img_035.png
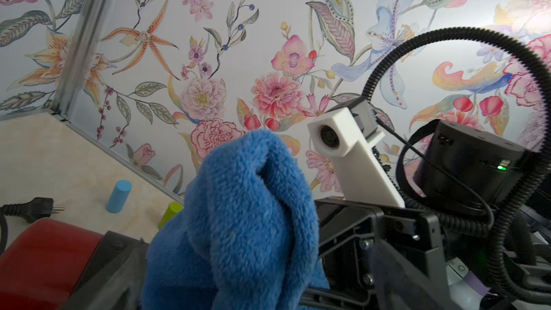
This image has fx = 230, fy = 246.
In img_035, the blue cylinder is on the left.
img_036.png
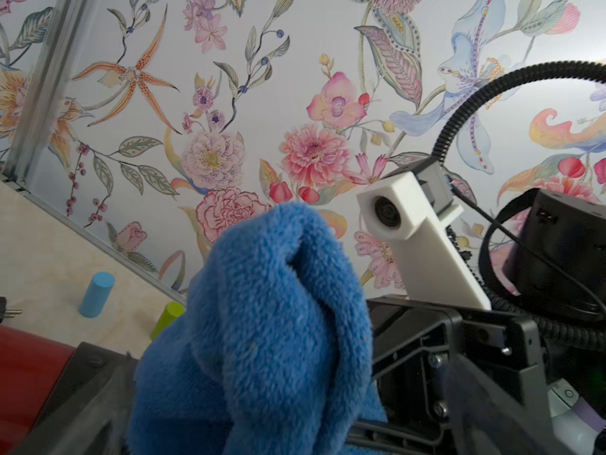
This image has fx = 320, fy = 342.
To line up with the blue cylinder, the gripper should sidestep left.
